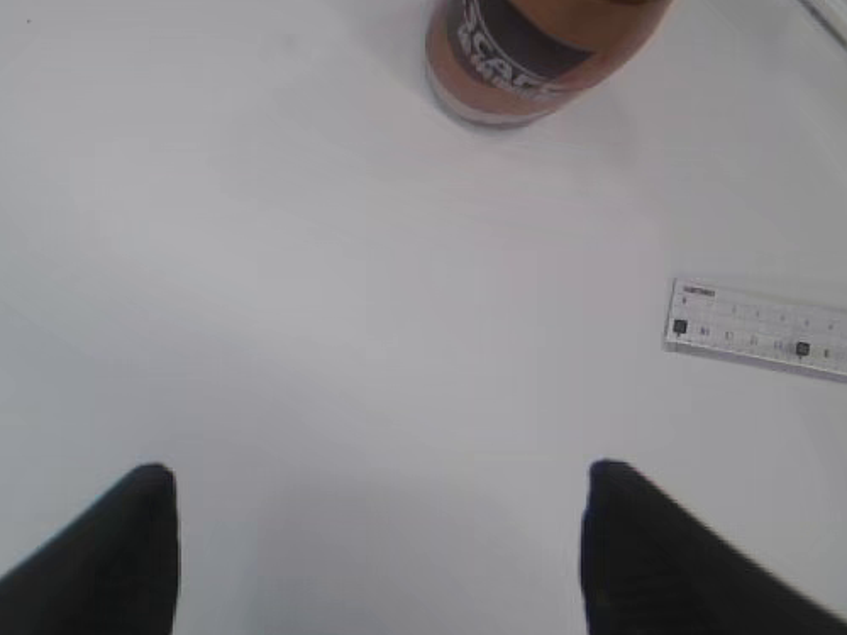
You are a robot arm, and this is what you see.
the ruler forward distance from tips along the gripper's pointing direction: 8 inches
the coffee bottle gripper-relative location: Right 2 inches / up 3 inches / forward 5 inches
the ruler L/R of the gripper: Right
